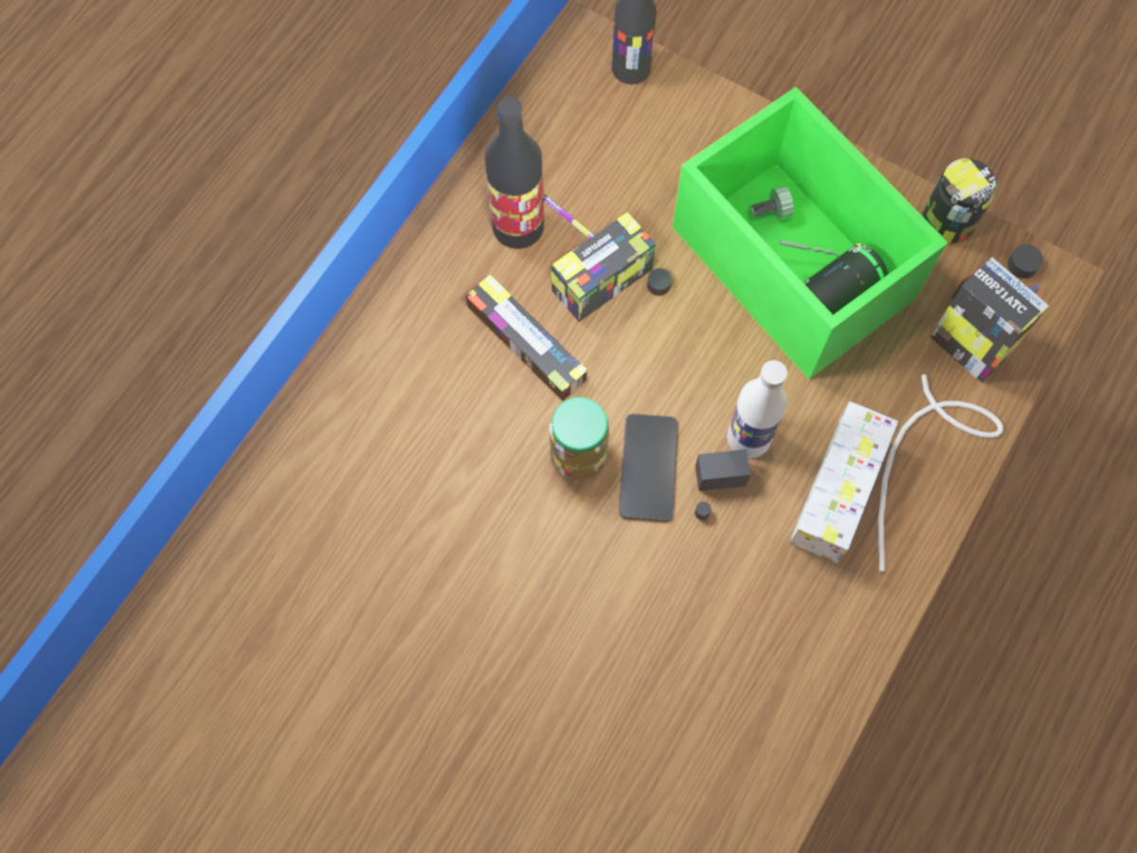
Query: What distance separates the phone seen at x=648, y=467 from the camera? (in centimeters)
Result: approximately 178 centimetres
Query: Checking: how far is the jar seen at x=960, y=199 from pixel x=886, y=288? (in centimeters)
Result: approximately 21 centimetres
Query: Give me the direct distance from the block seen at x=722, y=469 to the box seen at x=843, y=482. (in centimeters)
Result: approximately 16 centimetres
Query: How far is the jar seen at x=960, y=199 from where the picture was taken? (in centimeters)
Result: approximately 180 centimetres
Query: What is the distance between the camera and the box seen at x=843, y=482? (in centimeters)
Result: approximately 170 centimetres
